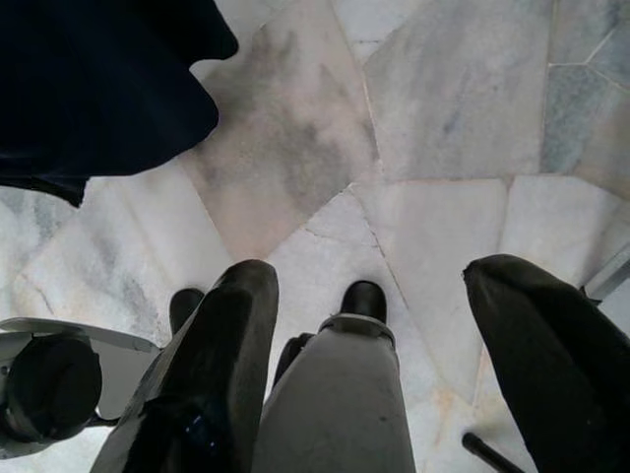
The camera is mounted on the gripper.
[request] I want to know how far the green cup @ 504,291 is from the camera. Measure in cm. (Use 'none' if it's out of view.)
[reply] none
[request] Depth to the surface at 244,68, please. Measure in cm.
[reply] ~65.0 centimetres
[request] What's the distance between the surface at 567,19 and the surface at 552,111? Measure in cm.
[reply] ~14.1 centimetres
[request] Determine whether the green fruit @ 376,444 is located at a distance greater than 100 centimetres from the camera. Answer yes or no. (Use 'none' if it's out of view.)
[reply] none
